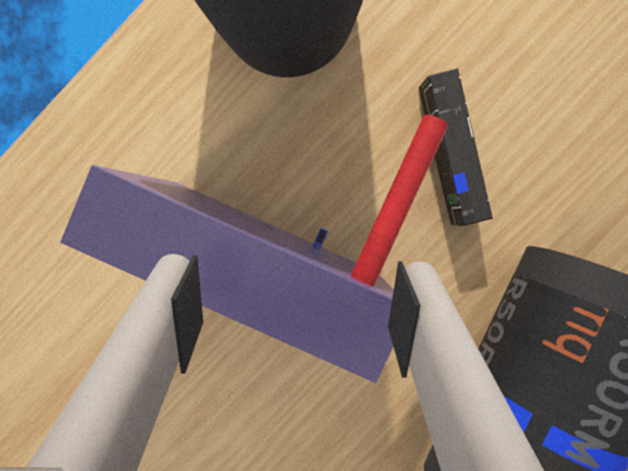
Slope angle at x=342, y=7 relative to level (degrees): 88
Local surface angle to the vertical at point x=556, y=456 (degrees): 73
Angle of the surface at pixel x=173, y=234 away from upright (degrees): 90
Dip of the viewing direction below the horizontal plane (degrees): 87
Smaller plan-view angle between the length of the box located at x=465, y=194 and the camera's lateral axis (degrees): 76
